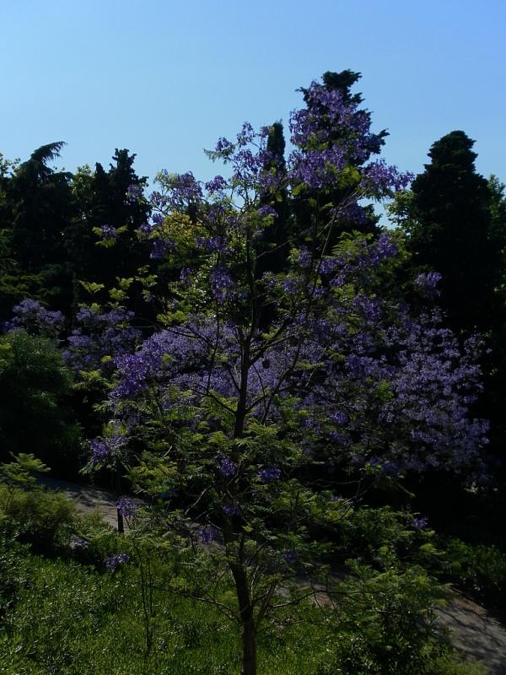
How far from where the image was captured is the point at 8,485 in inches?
347

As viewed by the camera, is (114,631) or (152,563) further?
(152,563)

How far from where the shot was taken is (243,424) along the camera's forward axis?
16.1 ft

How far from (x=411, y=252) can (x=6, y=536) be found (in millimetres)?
12408

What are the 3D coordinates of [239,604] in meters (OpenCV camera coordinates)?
(-0.10, 2.01, 4.75)

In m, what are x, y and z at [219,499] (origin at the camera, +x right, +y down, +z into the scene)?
(-0.25, 1.19, 4.66)

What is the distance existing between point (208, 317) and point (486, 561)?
672cm

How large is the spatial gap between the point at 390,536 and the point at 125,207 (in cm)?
1746

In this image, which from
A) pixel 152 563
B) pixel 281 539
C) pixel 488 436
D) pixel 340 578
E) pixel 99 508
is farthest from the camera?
pixel 488 436

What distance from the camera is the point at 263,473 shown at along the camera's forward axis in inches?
169

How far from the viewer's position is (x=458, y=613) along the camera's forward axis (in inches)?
366

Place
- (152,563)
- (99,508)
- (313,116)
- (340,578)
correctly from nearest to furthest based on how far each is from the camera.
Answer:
(313,116) < (152,563) < (340,578) < (99,508)

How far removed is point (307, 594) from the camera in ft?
15.5

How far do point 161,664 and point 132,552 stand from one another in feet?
8.76

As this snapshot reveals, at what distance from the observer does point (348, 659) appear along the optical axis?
19.3ft

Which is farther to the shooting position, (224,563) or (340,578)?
(340,578)

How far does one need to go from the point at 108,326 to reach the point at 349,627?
6902 millimetres

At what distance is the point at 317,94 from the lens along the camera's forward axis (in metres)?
5.48

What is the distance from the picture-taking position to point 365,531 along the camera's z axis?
215 inches

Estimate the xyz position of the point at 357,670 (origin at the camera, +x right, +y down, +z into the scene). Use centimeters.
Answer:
(95, 304, 578)

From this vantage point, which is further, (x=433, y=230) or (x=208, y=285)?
(x=433, y=230)

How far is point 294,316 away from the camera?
16.7 feet

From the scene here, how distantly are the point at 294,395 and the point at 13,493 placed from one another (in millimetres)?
3900
